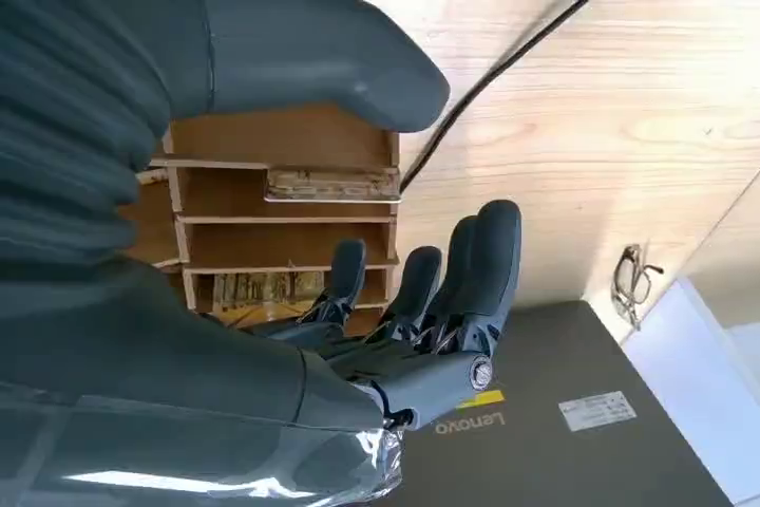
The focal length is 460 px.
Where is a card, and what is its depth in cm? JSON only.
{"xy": [331, 187], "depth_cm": 19.2}
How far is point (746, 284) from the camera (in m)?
0.622
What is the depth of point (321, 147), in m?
0.214
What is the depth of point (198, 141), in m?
0.194
